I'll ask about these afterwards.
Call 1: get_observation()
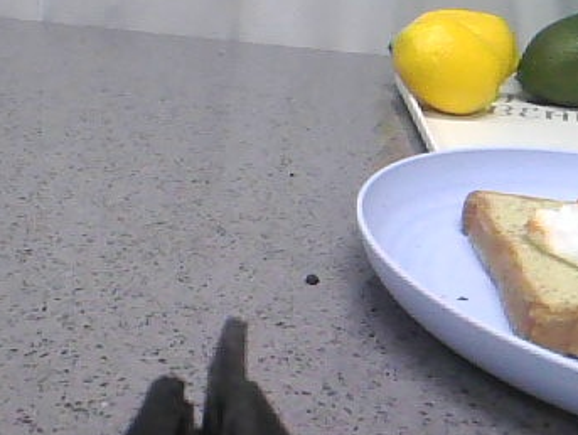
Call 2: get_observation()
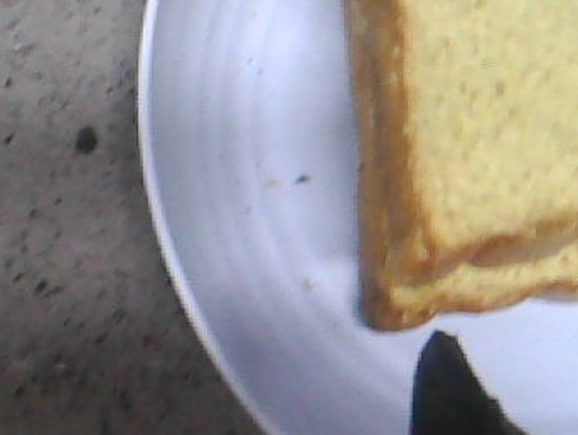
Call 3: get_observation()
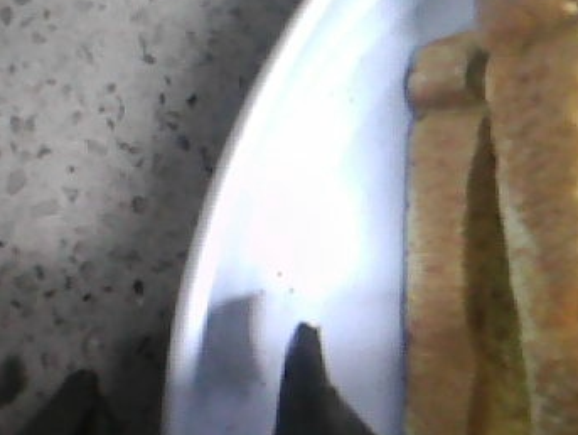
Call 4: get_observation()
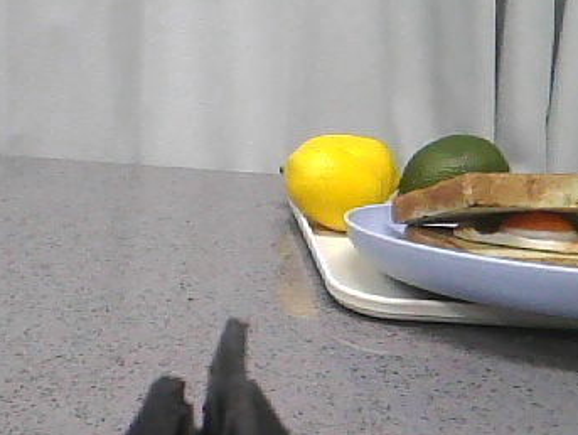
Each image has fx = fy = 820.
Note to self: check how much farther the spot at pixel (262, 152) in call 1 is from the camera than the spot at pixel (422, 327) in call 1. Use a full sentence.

The distance from the camera to the spot at pixel (262, 152) in call 1 minus the distance to the spot at pixel (422, 327) in call 1 comes out to 0.17m.

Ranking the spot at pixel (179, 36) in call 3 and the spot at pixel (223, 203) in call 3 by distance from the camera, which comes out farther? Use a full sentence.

Measured from the camera, the farther of the spot at pixel (179, 36) in call 3 and the spot at pixel (223, 203) in call 3 is the spot at pixel (179, 36) in call 3.

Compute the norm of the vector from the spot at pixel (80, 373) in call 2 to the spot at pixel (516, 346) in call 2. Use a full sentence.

The estimated distance from the spot at pixel (516, 346) in call 2 to the spot at pixel (80, 373) in call 2 is 0.12m.

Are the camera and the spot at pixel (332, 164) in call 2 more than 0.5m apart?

Nope

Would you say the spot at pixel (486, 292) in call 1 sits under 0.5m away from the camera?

Yep

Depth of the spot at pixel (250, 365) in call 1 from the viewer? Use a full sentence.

The depth at the spot at pixel (250, 365) in call 1 is 0.28m.

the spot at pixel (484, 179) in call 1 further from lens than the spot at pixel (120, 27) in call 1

Nope

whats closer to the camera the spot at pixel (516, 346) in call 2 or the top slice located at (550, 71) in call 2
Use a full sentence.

When the spot at pixel (516, 346) in call 2 and the top slice located at (550, 71) in call 2 are compared by distance to the camera, the closer is the top slice located at (550, 71) in call 2.

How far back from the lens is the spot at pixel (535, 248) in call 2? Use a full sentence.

The camera sees the spot at pixel (535, 248) in call 2 at a depth of 0.18m.

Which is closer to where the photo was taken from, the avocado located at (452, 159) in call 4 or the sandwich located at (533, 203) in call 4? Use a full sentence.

Of the avocado located at (452, 159) in call 4 and the sandwich located at (533, 203) in call 4, nearest the camera position is the sandwich.

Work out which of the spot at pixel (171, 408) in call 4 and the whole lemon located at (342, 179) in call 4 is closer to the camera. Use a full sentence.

Of the spot at pixel (171, 408) in call 4 and the whole lemon located at (342, 179) in call 4, nearest the camera position is the spot at pixel (171, 408) in call 4.

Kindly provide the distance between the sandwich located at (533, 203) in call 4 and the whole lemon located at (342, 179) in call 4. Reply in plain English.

Straight-line distance, the sandwich located at (533, 203) in call 4 to the whole lemon located at (342, 179) in call 4: 0.16m.

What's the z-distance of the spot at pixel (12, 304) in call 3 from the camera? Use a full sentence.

The distance from the camera to the spot at pixel (12, 304) in call 3 is 0.12m.

